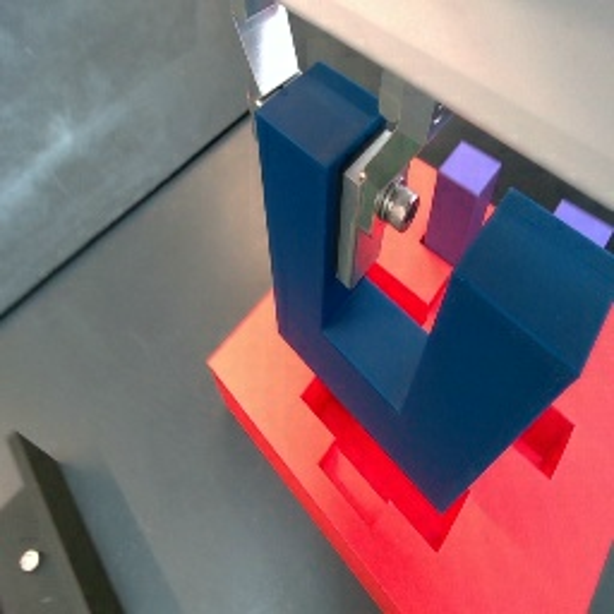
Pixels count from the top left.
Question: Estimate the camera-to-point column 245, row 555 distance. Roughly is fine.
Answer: 255 millimeters

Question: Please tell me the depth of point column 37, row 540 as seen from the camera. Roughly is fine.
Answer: 263 millimeters

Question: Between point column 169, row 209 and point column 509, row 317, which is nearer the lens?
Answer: point column 509, row 317

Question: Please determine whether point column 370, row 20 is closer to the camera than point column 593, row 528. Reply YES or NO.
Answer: YES

